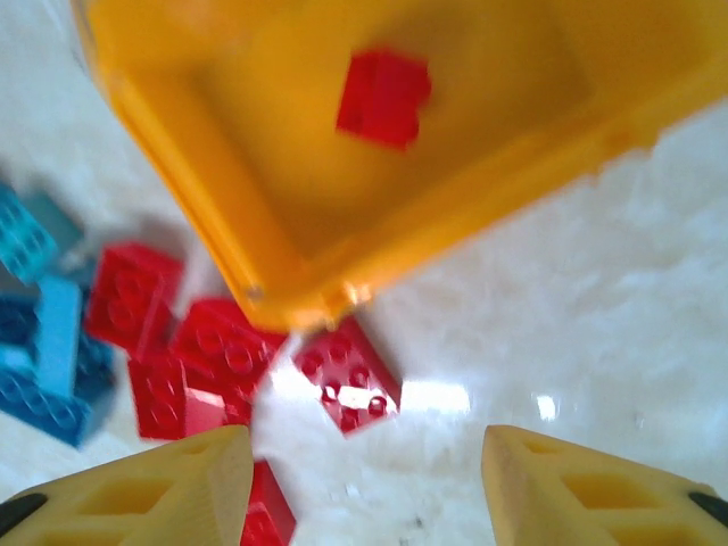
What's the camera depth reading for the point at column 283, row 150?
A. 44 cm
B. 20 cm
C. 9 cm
B

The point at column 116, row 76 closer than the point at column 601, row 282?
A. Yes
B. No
A

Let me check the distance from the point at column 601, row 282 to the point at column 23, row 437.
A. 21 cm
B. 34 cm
B

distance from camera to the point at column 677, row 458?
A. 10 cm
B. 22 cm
B

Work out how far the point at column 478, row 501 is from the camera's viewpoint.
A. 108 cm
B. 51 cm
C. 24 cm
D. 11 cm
C

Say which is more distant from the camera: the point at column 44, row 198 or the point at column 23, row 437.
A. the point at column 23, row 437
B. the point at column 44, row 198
A

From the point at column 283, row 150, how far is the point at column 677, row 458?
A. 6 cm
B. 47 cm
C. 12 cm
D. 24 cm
D

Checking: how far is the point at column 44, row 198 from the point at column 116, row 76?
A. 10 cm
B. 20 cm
A

